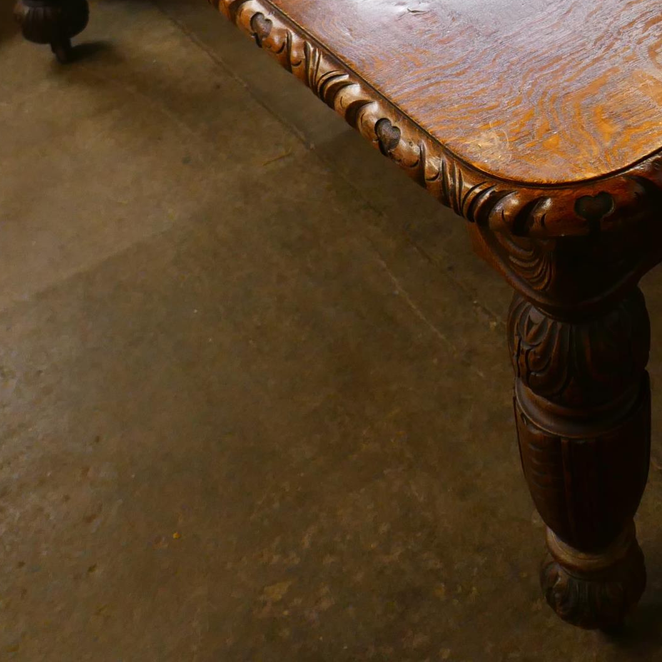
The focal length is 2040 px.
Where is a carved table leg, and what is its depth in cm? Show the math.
Location: (582, 404)
Edges: (576, 238), (592, 626)
Span in the image = √((592 − 576)² + (626 − 238)²) = 388 px
Physical span ≈ 48.4 cm
Distance = focal length × physical span / span in the image = 2040 × 48.4 / 388 = 254.5 cm
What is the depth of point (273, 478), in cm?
309.3
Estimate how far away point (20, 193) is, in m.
3.67
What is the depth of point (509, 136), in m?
2.23
